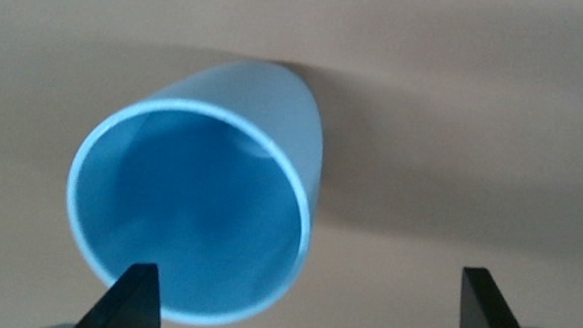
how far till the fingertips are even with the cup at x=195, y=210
2.2 inches
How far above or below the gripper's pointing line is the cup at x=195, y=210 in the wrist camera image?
0.1 inches up
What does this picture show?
A light blue cup on a plain beige-grey surface, seen from above, with the dark tips of a gripper at the bottom edge.
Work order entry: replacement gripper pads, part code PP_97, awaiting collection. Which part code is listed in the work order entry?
PP_97
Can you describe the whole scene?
An empty blue cup with its open end facing the camera is on a plain, pale brownish surface. It casts a soft shadow to the right, and two dark gripper fingers poke in from the bottom edge. The rest of the surface in view is bare.
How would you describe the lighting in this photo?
Dim, with soft shadows
